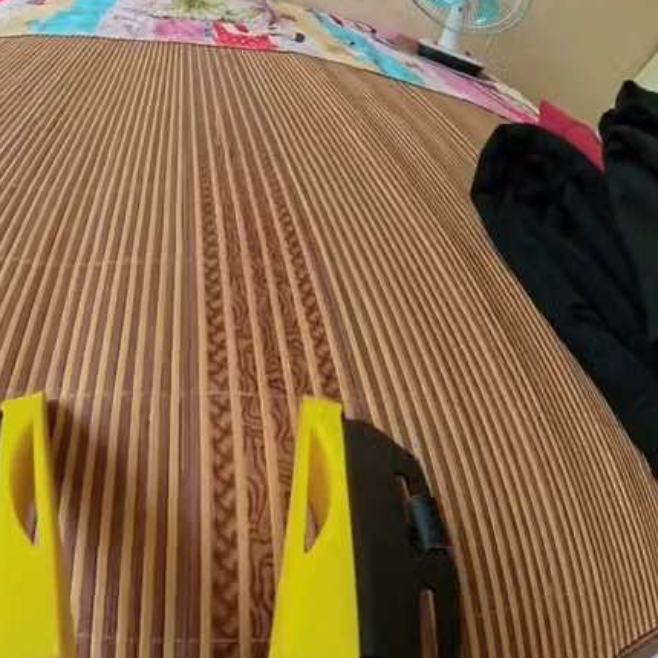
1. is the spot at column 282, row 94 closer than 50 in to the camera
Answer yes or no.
yes
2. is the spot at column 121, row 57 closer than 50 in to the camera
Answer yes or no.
yes
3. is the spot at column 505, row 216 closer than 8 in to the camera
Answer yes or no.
no
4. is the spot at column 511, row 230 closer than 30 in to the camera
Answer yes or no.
yes
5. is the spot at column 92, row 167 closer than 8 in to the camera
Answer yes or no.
no
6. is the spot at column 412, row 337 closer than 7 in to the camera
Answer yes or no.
no
